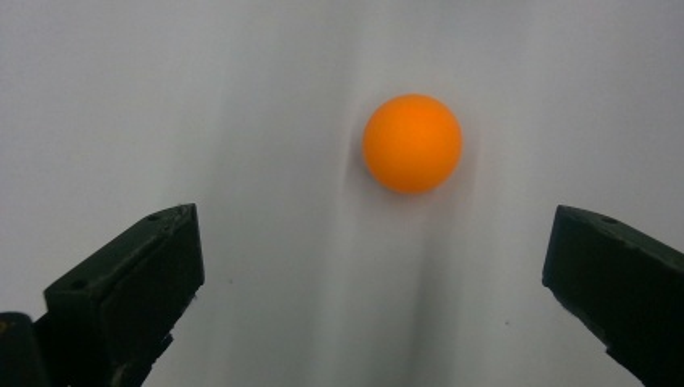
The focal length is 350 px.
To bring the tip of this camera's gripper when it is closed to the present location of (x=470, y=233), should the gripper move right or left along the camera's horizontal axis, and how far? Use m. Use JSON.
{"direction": "right", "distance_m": 0.048}

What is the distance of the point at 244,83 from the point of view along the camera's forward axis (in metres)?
0.190

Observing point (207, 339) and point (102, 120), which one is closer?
point (207, 339)

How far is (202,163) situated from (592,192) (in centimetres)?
18.7

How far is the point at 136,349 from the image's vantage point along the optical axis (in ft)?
0.199

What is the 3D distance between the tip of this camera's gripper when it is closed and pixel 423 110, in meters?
0.047

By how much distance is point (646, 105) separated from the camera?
0.492 feet

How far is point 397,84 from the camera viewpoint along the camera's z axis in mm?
173

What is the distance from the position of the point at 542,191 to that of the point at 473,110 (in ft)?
0.156

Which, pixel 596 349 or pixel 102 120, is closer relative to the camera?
pixel 596 349

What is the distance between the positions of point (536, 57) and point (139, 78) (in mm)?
214

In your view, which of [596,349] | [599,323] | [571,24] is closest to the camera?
[599,323]

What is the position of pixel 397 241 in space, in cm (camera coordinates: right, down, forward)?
(2.6, 2.2, 16.2)

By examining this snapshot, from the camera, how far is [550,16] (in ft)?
0.537

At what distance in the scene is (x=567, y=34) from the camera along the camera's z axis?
0.161 m

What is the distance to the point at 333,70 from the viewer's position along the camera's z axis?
18.1 centimetres

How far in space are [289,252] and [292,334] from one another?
0.038 metres

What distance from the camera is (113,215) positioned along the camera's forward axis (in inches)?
7.60

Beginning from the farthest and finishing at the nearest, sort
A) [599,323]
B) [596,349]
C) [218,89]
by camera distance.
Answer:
[218,89]
[596,349]
[599,323]

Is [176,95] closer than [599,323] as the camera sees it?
No

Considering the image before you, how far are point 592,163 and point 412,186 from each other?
3.27 inches

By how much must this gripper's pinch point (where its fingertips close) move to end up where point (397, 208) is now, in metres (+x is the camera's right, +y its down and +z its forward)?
(0.016, 0.000, 0.050)

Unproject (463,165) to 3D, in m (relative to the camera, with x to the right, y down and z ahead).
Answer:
(0.056, -0.013, 0.161)

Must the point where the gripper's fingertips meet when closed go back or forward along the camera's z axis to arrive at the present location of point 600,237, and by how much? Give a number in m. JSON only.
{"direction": "back", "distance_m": 0.048}

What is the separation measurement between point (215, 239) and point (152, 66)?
0.111 m

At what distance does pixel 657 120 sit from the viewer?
0.148 metres

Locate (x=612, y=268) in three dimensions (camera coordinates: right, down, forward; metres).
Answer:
(0.049, 0.014, 0.063)
